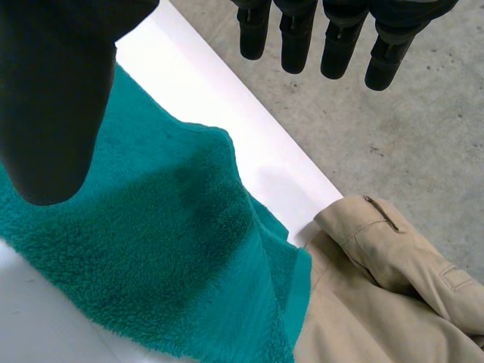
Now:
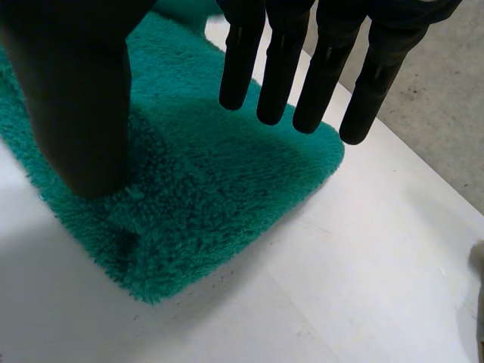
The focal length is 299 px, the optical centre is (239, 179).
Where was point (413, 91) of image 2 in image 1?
[294, 84]
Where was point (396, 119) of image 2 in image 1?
[280, 109]
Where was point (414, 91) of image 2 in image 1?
[295, 84]
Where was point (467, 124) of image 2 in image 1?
[335, 118]
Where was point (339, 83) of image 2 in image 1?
[232, 72]
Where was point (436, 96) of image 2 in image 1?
[312, 91]
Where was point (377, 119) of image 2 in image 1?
[264, 108]
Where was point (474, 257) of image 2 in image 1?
[307, 230]
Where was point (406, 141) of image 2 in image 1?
[288, 131]
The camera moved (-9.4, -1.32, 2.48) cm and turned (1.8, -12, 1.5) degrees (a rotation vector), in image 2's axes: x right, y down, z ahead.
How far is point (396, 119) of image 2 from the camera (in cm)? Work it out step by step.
Same point in image 1: (280, 109)
Lens distortion: small
Corrected for the turn = (280, 109) rotated by (-1.8, 12, -1.5) degrees = (344, 114)
Shift in x = 344 - 396 = -52 px
Pixels from centre = 344 - 239 = 105 px
Depth = (focal length * move right - pixels from centre * move ahead) / shift = (299 * (-9.4) - 105 * 2.48) / (-52) = (-2810.6 - 260.4) / (-52) = -3071 / (-52) = 59.1 cm
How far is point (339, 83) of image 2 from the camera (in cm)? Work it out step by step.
Same point in image 1: (232, 72)
Lens distortion: small
Corrected for the turn = (232, 72) rotated by (-1.8, 12, -1.5) degrees = (292, 80)
Shift in x = 292 - 339 = -47 px
Pixels from centre = 292 - 239 = 53 px
Depth = (focal length * move right - pixels from centre * move ahead) / shift = (299 * (-9.4) - 53 * 2.48) / (-47) = (-2810.6 - 131.44) / (-47) = -2942.04 / (-47) = 62.6 cm
